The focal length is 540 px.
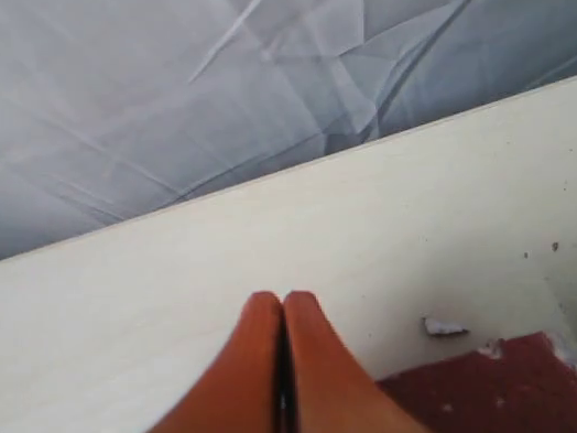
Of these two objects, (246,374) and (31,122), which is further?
(31,122)

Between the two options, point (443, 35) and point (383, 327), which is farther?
point (443, 35)

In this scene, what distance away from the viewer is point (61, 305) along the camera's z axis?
19.9 centimetres

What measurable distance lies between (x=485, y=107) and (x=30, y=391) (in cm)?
19.3

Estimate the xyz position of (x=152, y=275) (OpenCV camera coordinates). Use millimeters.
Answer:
(-50, 22, 198)

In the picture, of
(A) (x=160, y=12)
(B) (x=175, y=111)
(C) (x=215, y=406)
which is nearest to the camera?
(C) (x=215, y=406)

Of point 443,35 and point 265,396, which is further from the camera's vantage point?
point 443,35

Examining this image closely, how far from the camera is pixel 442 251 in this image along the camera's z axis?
188 millimetres

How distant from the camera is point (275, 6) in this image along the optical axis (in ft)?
0.625

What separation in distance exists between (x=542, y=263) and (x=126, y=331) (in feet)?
0.468

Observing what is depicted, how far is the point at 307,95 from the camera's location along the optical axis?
239 mm

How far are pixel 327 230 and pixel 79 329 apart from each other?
9.5 centimetres

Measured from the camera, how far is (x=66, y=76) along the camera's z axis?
0.634 ft

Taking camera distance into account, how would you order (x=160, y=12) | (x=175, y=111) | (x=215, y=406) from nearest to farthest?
1. (x=215, y=406)
2. (x=160, y=12)
3. (x=175, y=111)

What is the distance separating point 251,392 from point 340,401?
0.013m

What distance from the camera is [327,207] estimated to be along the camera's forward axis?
20.0cm

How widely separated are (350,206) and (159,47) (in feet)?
0.296

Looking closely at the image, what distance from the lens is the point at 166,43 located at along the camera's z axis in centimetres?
19.2

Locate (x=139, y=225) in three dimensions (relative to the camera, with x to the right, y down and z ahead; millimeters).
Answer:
(-57, 3, 207)

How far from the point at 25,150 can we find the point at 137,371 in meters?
0.105

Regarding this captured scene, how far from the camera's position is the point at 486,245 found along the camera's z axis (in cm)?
18.7

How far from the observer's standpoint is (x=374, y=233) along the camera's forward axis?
7.62 inches

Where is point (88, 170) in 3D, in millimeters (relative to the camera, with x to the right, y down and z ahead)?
(-88, -20, 236)
